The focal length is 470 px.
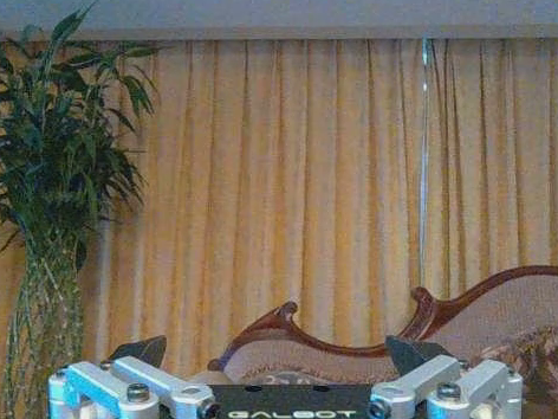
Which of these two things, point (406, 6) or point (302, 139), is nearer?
point (406, 6)

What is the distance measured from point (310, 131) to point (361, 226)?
59.7 cm

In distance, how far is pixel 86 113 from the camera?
2054 mm

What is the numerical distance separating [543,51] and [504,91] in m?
0.314

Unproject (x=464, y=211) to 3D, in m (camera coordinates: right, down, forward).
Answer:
(1.004, 0.012, 2.573)

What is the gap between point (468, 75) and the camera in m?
2.686

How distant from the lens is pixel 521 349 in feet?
5.587

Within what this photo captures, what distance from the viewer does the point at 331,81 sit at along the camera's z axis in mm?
2671

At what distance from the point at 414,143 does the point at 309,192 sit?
0.635 meters

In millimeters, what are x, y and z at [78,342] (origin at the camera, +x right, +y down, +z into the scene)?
(-861, 572, 1917)

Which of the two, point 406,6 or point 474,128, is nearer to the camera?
point 406,6

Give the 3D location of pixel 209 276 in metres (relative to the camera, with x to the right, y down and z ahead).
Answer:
(-0.382, 0.370, 2.538)

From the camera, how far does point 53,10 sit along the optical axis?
2.302 m

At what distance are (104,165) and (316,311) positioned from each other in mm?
1321

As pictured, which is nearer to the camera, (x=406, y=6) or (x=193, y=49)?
(x=406, y=6)

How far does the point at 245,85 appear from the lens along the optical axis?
2677 millimetres

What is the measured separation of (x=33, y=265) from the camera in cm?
179.1

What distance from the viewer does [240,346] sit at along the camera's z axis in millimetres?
1957

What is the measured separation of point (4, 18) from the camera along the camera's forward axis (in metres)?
2.378

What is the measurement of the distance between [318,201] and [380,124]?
0.548m

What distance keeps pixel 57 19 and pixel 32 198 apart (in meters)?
1.066
